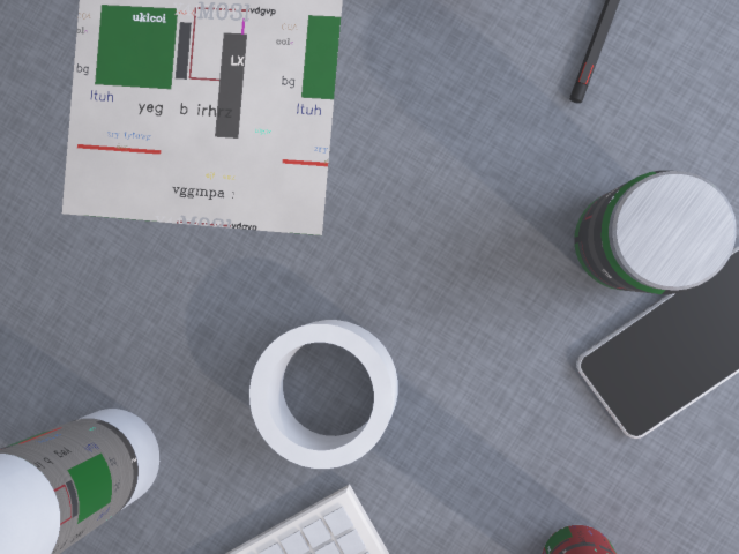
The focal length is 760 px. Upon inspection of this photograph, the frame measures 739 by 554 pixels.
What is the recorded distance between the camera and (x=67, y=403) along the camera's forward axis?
1.988 ft

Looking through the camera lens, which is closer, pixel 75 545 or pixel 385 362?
pixel 385 362

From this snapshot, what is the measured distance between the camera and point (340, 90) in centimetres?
57.9

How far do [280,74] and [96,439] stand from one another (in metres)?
0.298

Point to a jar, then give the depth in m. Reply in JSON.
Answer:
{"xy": [656, 233], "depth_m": 0.426}

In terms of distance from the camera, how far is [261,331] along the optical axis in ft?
1.927

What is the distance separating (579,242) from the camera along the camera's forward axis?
53.2 centimetres

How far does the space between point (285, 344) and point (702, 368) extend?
0.971ft

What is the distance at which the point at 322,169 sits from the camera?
1.905 ft

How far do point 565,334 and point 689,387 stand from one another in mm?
93

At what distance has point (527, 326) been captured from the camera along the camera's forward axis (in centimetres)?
56.4

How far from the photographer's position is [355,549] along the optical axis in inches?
22.15

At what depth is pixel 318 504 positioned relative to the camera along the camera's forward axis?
22.45 inches

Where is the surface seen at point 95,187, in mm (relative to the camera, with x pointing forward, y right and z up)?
(602, -216, 71)

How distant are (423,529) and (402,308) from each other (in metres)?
0.166

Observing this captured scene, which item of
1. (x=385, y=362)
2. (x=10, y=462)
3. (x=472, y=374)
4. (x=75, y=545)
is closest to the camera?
(x=10, y=462)

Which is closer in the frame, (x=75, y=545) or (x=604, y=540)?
(x=604, y=540)

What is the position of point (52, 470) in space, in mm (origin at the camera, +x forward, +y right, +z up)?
(459, -191, -116)
